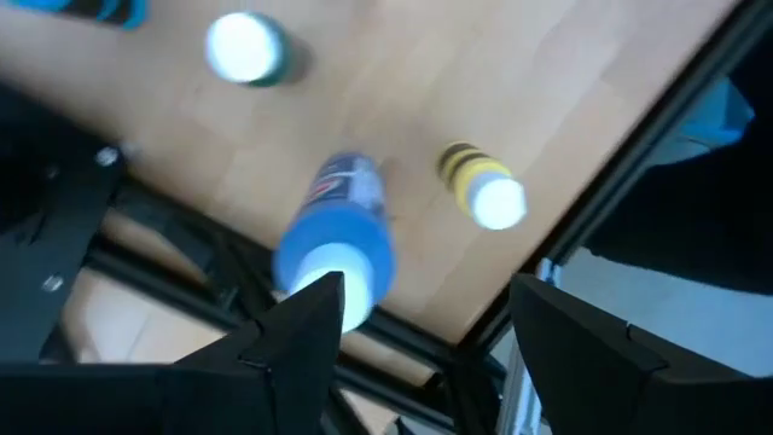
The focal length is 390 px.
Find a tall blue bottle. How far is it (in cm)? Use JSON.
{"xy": [338, 236], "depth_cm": 15.5}
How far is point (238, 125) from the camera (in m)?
0.27
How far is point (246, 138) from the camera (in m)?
0.27
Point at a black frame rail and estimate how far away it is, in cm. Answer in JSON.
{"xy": [628, 169], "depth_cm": 29.7}
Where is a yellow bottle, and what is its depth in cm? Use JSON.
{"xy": [484, 192], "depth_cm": 19.6}
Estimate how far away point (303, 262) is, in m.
0.15
